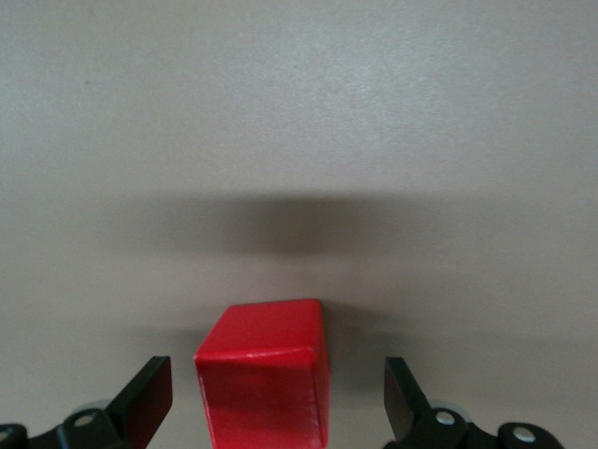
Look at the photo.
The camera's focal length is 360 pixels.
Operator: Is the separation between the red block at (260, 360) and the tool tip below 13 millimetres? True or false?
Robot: False.
